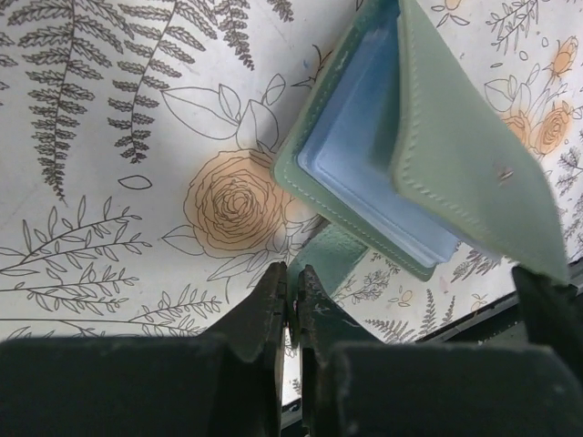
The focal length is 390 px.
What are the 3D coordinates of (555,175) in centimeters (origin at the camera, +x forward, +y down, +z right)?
(23.7, -2.7, 16.2)

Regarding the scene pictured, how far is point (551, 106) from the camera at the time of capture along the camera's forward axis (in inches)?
8.14

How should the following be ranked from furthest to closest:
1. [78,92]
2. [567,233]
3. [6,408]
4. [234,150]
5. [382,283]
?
[567,233], [382,283], [234,150], [78,92], [6,408]

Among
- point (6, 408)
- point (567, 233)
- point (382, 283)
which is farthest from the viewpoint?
point (567, 233)

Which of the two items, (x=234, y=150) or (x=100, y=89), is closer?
(x=100, y=89)

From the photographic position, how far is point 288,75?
128mm

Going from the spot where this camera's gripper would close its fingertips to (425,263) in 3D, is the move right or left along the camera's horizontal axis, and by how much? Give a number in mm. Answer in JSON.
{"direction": "right", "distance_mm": 57}

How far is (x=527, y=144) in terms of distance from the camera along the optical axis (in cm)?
21.1

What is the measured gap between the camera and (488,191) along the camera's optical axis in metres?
0.118

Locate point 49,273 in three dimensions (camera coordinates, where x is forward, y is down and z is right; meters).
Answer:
(0.116, 0.016, -0.072)

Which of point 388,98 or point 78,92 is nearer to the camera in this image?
point 78,92

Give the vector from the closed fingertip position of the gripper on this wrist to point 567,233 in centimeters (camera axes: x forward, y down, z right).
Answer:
(12.7, -1.0, 19.8)

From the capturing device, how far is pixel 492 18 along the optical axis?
162 mm

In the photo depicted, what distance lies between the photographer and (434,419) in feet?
0.097

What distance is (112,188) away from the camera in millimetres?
115

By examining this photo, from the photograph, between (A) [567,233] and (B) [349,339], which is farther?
(A) [567,233]

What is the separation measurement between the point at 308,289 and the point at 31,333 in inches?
3.41

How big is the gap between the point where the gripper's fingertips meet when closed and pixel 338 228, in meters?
0.025

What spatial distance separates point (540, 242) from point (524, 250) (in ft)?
0.043

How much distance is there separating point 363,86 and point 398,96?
0.050ft

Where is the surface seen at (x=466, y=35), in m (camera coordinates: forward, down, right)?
(0.159, -0.075, 0.072)

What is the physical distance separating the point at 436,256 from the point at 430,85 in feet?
0.263

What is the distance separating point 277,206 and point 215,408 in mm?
113

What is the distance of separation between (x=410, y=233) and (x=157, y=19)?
0.372ft

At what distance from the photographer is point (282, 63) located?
0.413 feet

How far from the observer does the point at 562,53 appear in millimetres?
194

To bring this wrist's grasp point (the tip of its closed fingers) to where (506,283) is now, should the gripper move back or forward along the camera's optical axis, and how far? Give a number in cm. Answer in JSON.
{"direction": "forward", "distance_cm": 11.1}
